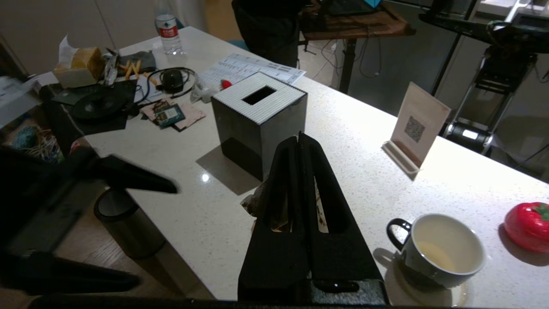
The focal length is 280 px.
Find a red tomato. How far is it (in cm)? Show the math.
Position in the image: (526, 218)
Edges: (526, 203), (526, 249)
Apparent size = 249 - 203 = 46 px
Real size: about 7.3 cm
Distance = focal length * real size / apparent size = 280 * 7.3 / 46 = 44.4 cm
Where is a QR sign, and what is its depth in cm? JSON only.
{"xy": [414, 129], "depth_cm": 56.4}
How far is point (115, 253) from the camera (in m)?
1.346
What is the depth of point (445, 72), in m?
1.453
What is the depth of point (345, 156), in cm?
63.7
